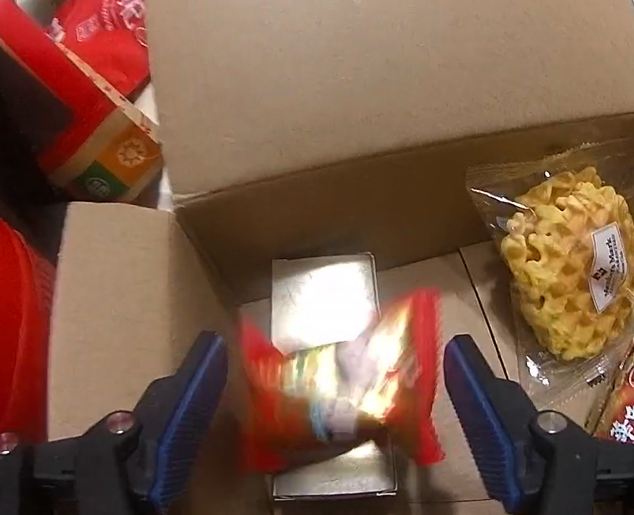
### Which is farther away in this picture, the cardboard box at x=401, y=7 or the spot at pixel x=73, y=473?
The cardboard box at x=401, y=7.

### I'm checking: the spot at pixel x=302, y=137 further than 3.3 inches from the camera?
Yes.

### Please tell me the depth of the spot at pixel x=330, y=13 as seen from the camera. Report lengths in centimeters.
About 13.2 centimeters.

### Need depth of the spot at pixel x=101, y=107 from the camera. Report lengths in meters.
About 0.137 meters.

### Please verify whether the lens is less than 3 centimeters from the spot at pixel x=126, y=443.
No.

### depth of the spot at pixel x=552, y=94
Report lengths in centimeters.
About 13.9 centimeters.

